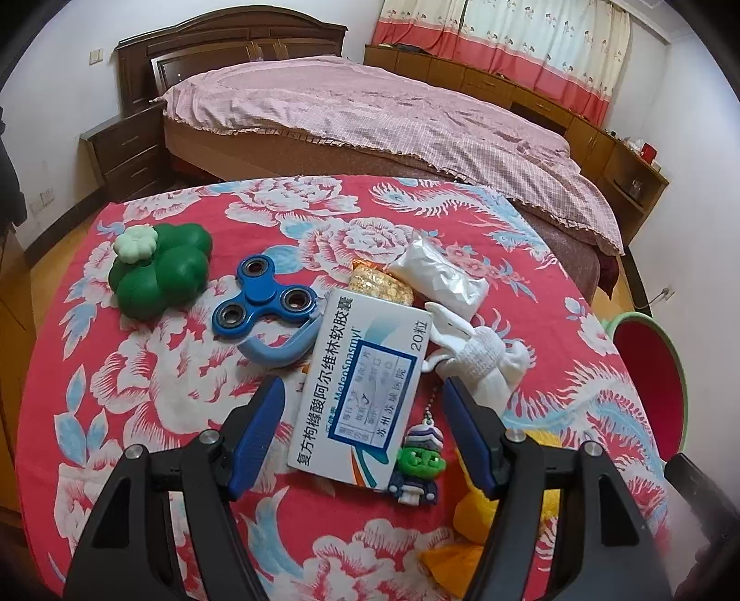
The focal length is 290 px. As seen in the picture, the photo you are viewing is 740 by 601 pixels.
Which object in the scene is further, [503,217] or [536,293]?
[503,217]

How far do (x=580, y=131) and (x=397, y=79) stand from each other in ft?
5.766

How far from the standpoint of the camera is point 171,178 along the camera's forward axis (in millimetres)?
1178

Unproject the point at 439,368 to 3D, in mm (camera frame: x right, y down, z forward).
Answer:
(40, 34, 149)

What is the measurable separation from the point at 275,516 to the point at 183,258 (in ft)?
0.574

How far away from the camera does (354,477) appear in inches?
4.47

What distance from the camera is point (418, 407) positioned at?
15.8 cm

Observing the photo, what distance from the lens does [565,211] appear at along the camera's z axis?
53.2cm

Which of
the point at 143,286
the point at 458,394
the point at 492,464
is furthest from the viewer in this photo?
the point at 143,286

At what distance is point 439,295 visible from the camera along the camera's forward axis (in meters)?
0.190

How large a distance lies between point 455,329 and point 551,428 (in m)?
0.107

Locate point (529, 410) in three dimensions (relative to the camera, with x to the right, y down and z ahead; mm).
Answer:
(112, 72, 163)

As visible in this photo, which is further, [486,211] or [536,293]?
[486,211]

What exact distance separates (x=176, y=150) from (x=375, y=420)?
1.521 metres

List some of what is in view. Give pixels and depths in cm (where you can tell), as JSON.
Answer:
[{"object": "blue three-lobed fidget spinner", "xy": [264, 296], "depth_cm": 18.0}, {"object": "tabletop", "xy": [138, 415], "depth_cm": 12.2}, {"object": "green clover-shaped toy", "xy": [159, 270], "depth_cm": 16.0}, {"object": "clear plastic packet", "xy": [439, 275]}, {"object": "small green-faced figure keychain", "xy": [418, 462], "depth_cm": 12.3}, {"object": "crumpled gold foil wrapper", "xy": [379, 285], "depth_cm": 18.8}]

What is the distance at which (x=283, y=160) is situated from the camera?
773mm

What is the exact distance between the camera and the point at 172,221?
23.3 cm

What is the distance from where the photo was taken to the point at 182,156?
3.324 feet
